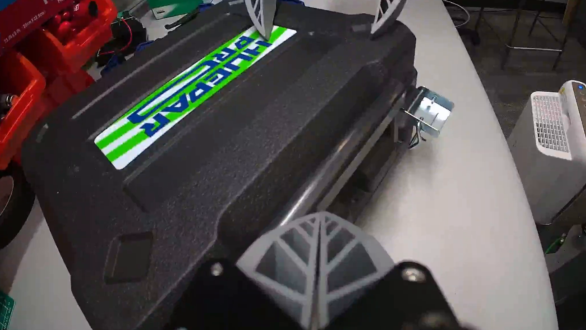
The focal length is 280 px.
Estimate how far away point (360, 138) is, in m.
0.154
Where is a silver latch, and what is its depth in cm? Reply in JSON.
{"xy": [429, 109], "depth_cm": 20.2}
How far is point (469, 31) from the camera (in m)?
1.866
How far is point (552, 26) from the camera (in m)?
1.937
